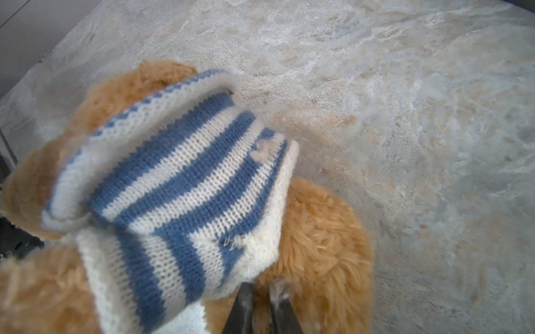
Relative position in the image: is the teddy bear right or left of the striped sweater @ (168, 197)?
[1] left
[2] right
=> 2
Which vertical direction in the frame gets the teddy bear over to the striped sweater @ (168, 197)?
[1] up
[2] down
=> 1
